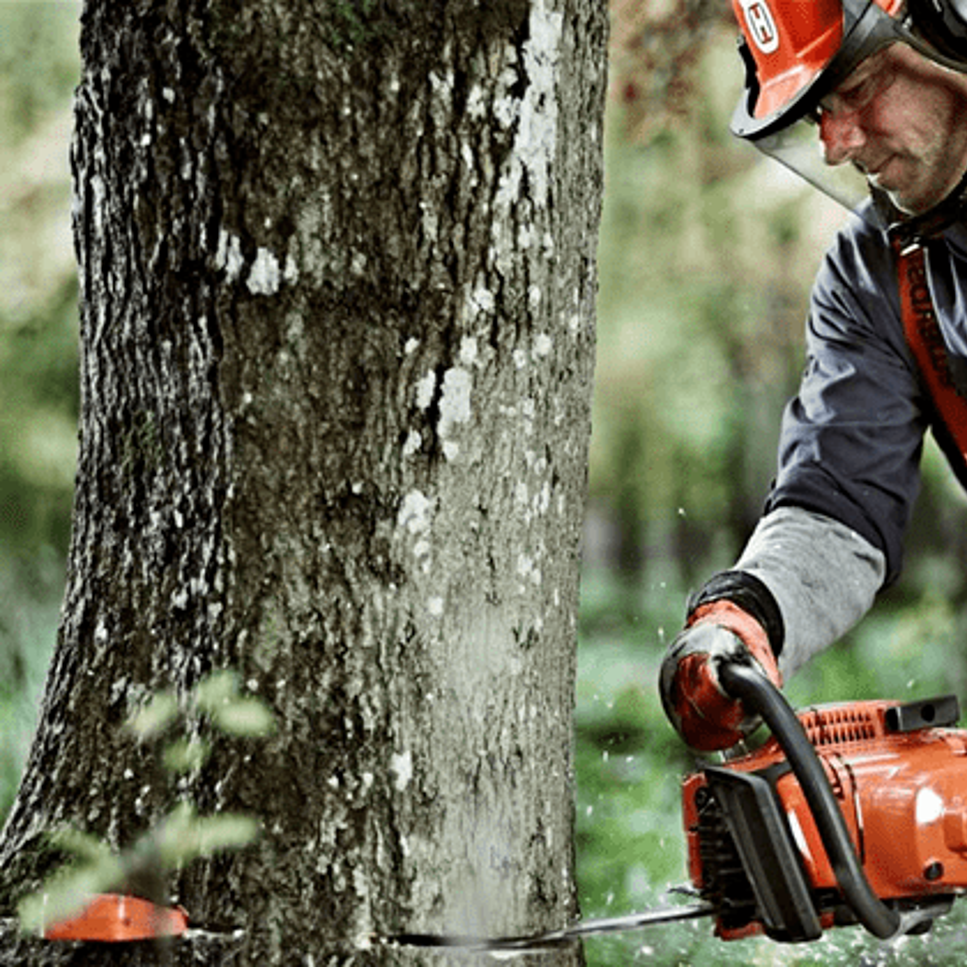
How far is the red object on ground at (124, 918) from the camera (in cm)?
372.1
